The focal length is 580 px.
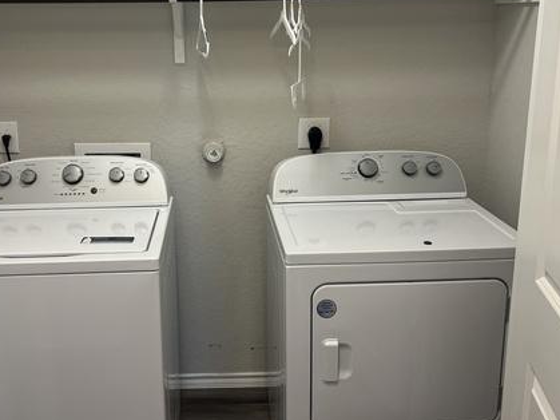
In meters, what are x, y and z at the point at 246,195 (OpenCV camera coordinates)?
(-0.13, -0.05, 2.16)

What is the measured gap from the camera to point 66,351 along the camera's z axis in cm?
148

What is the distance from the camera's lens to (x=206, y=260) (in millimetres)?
2226

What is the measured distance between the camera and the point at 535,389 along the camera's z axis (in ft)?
3.54

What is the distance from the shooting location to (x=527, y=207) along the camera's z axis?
1073mm

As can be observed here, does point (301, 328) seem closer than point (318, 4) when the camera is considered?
Yes

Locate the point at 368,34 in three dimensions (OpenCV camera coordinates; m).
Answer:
(0.31, -0.62, 2.03)

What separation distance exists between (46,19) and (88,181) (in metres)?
0.58

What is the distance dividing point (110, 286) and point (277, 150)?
0.89 m

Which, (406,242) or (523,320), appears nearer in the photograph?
(523,320)

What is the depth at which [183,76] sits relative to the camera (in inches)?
79.1

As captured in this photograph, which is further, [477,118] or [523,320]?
[477,118]

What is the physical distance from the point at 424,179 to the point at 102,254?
111cm

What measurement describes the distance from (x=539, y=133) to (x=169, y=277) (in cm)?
117

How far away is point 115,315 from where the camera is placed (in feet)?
4.81

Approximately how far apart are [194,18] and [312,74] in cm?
46

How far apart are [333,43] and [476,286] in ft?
3.19

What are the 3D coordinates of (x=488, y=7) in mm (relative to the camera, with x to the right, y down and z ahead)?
(722, -704, 2029)

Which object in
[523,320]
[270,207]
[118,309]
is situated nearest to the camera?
[523,320]

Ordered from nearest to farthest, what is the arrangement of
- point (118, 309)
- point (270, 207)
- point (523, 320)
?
point (523, 320) < point (118, 309) < point (270, 207)

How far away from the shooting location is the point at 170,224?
6.07 feet

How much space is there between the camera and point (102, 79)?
6.52ft

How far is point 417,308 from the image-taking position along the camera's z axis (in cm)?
154
